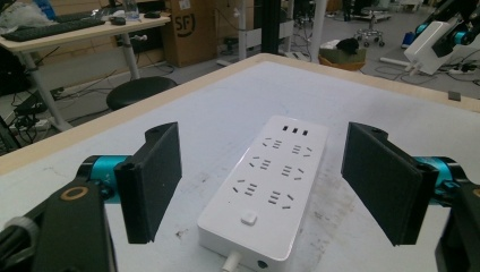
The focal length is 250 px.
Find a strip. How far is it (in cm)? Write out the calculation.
Location: (266, 187)
Edge pixels: (227, 176), (308, 205)
Span in pixels = sqrt((308 - 227)**2 + (205 - 176)**2) = 86 px
Actual span ~ 8.8 cm
Distance from the camera = focal length * actual span / span in pixels = 250 * 8.8 / 86 = 25.6 cm
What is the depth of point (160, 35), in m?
2.645
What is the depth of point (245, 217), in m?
0.222
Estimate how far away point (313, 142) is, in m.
0.318
